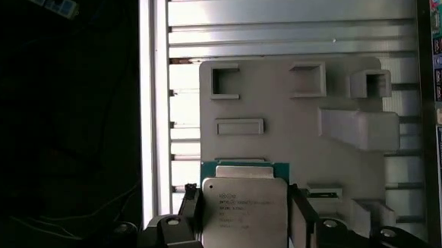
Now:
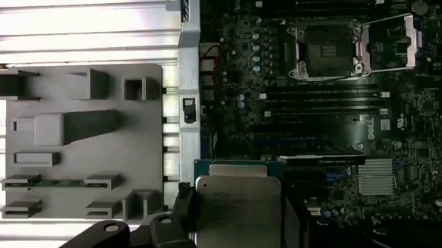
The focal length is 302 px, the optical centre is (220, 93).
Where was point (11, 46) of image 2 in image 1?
[199, 38]
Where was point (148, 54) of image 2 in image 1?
[363, 46]
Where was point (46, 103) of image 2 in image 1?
[248, 102]
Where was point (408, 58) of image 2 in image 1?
out of view
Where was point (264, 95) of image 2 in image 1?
out of view
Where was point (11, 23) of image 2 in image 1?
[200, 11]
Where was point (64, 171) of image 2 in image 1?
hidden
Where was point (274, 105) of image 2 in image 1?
out of view
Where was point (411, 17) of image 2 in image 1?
out of view
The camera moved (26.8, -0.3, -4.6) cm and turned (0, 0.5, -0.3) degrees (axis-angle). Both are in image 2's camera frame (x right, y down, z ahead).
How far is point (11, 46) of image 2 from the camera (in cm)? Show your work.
In image 1: (199, 38)
Lens distortion: small
Corrected for the turn = (199, 38) rotated by (0, -0.5, 0.3) degrees = (197, 38)
Parallax in x = 197 - 11 = 186 px
Pixels from centre = 197 - 220 = -23 px
Depth = (focal length * move right - pixels from centre * move ahead) / parallax = (302 * 26.8 - (-23) * (-4.6)) / 186 = (8093.6 - 105.8) / 186 = 7987.8 / 186 = 42.9 cm
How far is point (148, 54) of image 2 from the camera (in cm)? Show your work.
In image 1: (363, 46)
Lens distortion: small
Corrected for the turn = (363, 46) rotated by (0, -0.5, 0.3) degrees = (360, 47)
Parallax in x = 360 - 148 = 212 px
Pixels from centre = 360 - 220 = 140 px
Depth = (focal length * move right - pixels from centre * move ahead) / parallax = (302 * 26.8 - 140 * (-4.6)) / 212 = (8093.6 - (-644)) / 212 = 8737.6 / 212 = 41.2 cm
